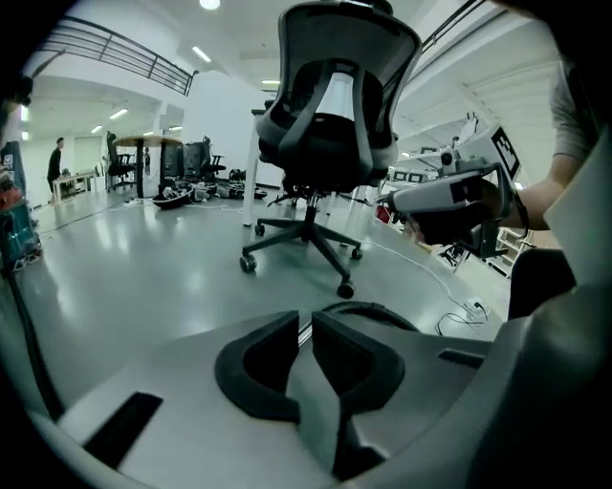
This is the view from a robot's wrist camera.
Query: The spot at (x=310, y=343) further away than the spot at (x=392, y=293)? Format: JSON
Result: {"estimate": false}
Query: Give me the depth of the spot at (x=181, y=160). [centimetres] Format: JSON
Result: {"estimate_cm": 291.2}
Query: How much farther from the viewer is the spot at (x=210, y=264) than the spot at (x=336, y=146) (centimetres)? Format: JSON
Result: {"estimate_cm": 18.5}
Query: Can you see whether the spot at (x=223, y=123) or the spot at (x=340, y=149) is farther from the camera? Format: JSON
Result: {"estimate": "spot at (x=223, y=123)"}
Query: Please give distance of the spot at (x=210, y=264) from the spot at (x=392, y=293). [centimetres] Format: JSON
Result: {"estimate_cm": 80.3}
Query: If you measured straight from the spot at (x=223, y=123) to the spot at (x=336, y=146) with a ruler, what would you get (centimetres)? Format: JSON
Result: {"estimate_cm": 473.8}
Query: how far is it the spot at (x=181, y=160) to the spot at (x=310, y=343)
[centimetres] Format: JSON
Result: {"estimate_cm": 496.2}
